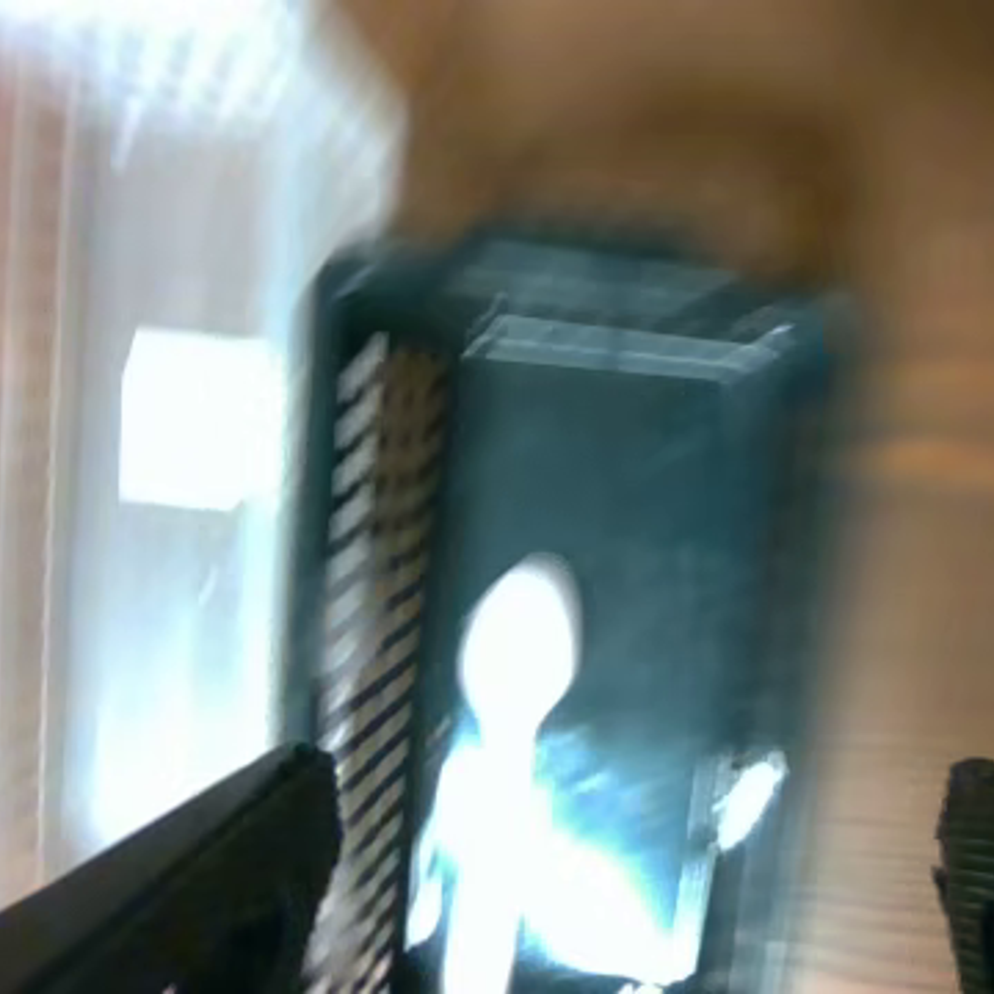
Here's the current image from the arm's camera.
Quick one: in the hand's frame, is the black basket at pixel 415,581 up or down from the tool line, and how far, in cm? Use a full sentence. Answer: The TCP, moving up or down in the gripper's own frame to center on the black basket at pixel 415,581, needs to go 7.4 cm down.
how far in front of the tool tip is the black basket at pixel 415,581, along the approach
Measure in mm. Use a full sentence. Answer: In the gripper's forward direction, the gap from the tips to the black basket at pixel 415,581 measures 177 mm.
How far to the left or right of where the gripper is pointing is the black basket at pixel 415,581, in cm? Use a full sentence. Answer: The horizontal offset in the image from the tool tip to the black basket at pixel 415,581 is 7.0 cm to the left.
